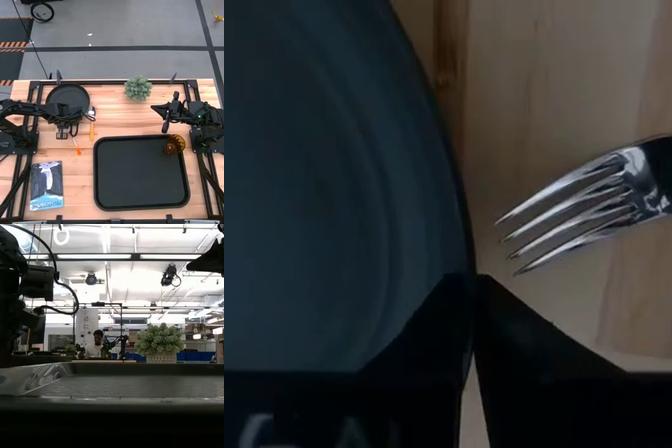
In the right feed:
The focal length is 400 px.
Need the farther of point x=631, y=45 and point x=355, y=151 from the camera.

point x=355, y=151

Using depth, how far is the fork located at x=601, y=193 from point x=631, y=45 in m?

0.038 m

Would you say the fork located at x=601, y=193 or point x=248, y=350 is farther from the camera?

point x=248, y=350

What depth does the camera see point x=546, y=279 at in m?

0.127 m

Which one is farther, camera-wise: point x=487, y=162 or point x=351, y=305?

point x=351, y=305

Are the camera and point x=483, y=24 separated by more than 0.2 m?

no

